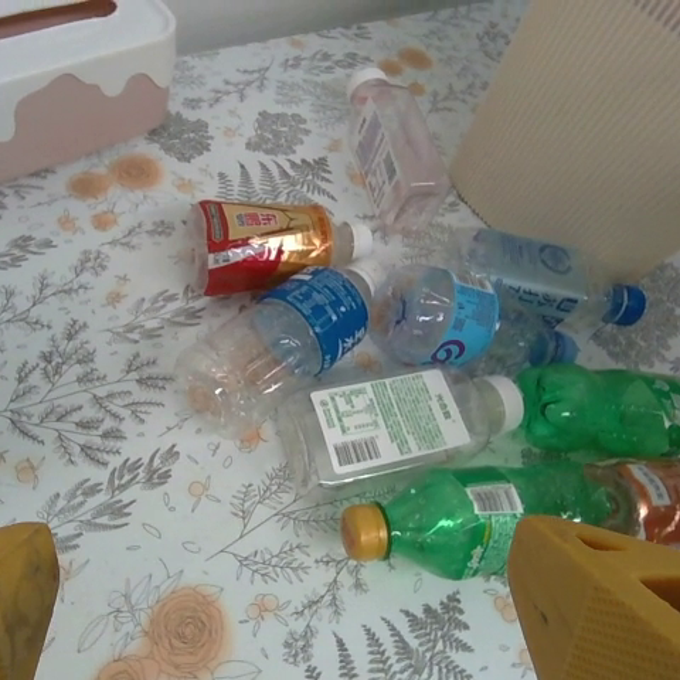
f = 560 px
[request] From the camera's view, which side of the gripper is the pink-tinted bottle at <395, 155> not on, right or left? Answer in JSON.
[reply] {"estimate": "left"}
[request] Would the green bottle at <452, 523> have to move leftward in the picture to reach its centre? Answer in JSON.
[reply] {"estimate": "yes"}
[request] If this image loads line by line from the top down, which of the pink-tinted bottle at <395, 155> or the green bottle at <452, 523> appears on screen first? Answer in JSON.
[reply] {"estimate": "the pink-tinted bottle"}
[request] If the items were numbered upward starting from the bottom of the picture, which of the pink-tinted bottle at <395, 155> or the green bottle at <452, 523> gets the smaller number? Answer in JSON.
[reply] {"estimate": "the green bottle"}
